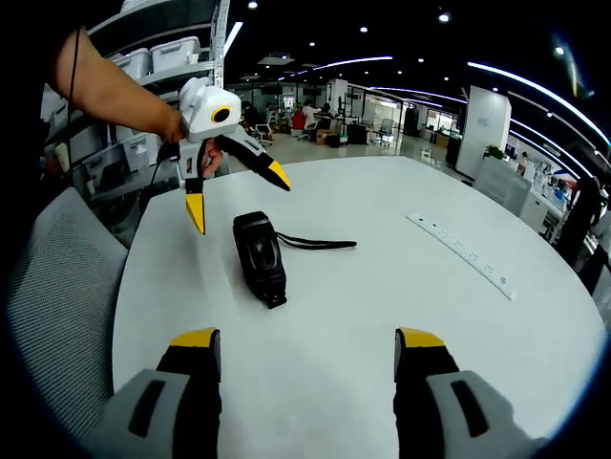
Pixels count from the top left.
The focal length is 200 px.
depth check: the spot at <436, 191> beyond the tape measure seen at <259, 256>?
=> yes
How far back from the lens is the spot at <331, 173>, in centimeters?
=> around 60.3 cm
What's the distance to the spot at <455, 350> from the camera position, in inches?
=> around 6.4 in
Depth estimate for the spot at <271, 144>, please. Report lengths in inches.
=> around 166.0 in
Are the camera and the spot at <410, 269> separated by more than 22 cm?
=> yes
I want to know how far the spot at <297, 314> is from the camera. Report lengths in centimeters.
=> around 21.8 cm
